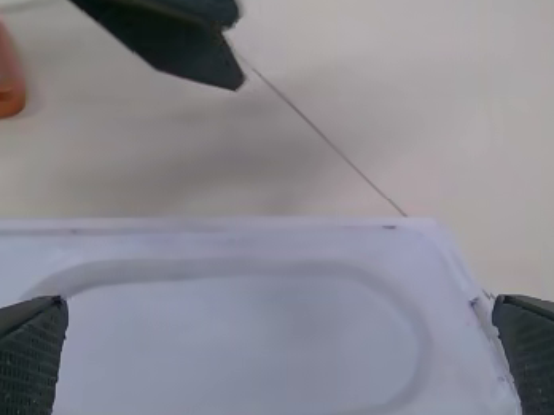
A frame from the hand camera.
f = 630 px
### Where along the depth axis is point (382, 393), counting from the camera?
18.9 cm

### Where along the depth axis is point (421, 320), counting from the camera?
21.9 cm

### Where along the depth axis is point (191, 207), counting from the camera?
23.9 cm

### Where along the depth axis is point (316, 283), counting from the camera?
22.1 cm

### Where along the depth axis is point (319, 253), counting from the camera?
23.5 cm

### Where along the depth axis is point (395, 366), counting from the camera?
19.9 cm

